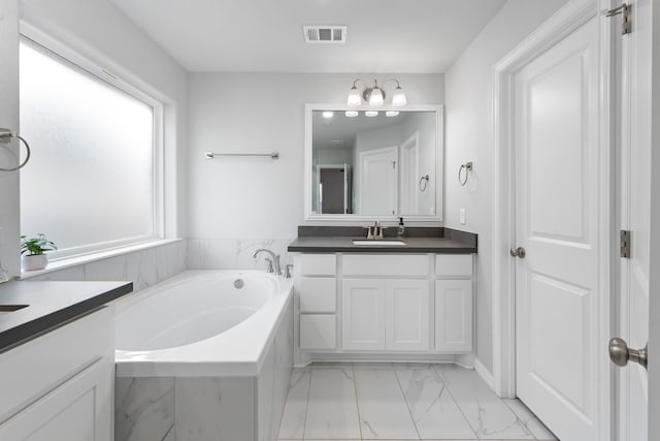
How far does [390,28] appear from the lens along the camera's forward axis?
220 centimetres

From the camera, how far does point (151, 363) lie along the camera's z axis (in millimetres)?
1198

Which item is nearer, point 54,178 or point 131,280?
point 54,178

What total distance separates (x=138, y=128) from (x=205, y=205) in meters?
0.78

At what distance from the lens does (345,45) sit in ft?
7.95

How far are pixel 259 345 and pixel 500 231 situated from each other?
1503 mm

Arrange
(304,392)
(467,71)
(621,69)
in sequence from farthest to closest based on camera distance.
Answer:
(467,71) → (304,392) → (621,69)

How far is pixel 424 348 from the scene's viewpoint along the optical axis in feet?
7.75

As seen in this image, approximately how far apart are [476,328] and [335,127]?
1947 mm

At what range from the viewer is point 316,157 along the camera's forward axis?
9.57ft

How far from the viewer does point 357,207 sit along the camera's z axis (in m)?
2.95

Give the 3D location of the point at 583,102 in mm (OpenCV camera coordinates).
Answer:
(1085, -504, 1430)

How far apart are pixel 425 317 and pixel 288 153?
5.70ft

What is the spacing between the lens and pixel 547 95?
1669 millimetres

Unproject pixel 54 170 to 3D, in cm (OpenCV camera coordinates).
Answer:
(-143, -26, 173)

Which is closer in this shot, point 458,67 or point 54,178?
point 54,178

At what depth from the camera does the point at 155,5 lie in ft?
6.45

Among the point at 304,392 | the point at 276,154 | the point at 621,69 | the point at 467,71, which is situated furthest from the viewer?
the point at 276,154

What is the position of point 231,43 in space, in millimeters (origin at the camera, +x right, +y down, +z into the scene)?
(-714, -1279, 2420)

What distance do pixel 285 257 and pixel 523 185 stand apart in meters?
1.91

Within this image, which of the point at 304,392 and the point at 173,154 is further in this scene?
the point at 173,154

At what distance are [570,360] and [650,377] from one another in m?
1.27

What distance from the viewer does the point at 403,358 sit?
2.47m
